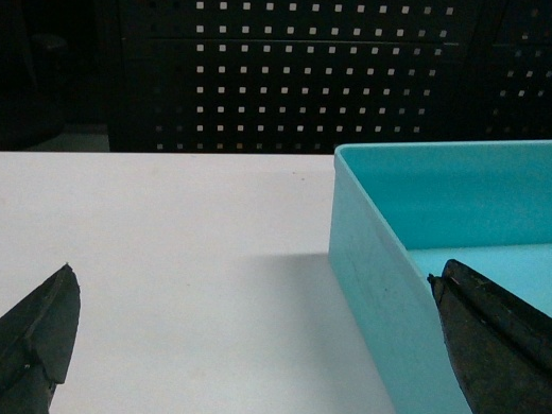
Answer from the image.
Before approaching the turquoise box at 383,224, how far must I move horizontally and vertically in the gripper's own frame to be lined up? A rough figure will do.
You'd move 9 cm right and 8 cm down.
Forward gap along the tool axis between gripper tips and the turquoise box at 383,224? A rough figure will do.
13 cm along the approach axis.
